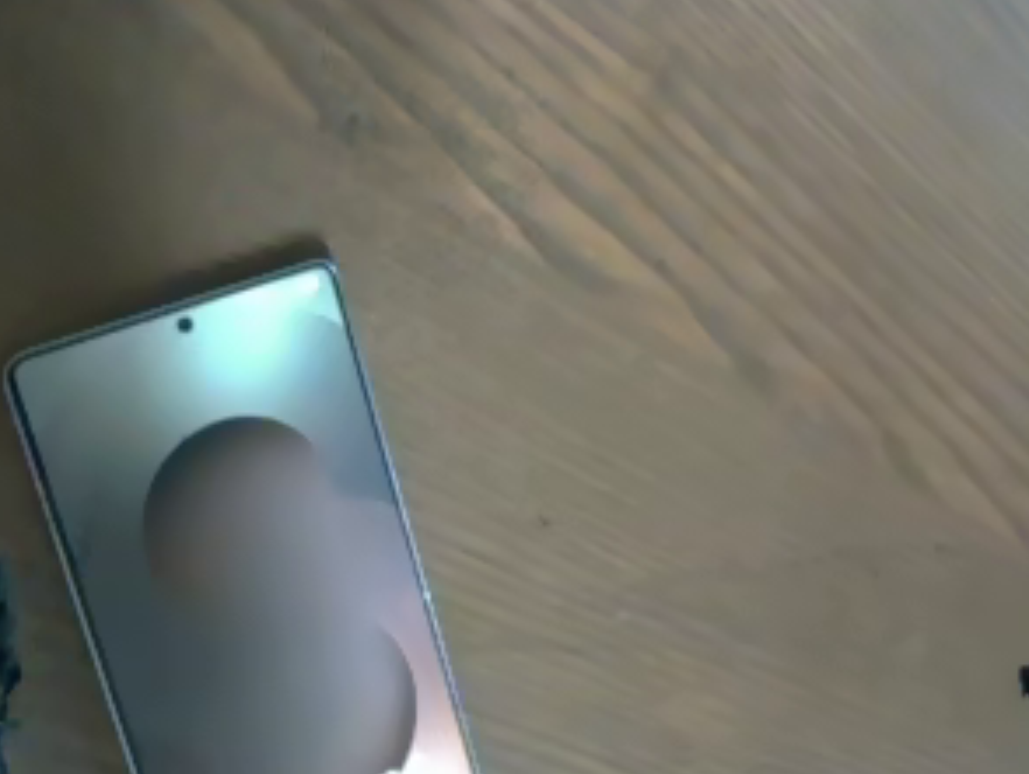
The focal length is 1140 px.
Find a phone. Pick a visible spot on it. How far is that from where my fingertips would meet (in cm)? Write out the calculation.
Where the fingertips would meet: at (539, 661), depth ≈ 9.5 cm
Phone: at (197, 415), depth ≈ 25.5 cm
Forward = object depth − fingertip depth = 25.5 − 9.5 = 16.0 cm
Right of the fingertips ≈ -7.8 cm
Down from the fingertips ≈ 0.1 cm
Distance = √(forward² + right² + down²) = √(16.0² + (-7.8)² + 0.1²) = 17.8 cm
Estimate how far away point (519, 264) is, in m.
0.322
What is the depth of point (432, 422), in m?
0.302
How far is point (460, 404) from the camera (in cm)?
30.7
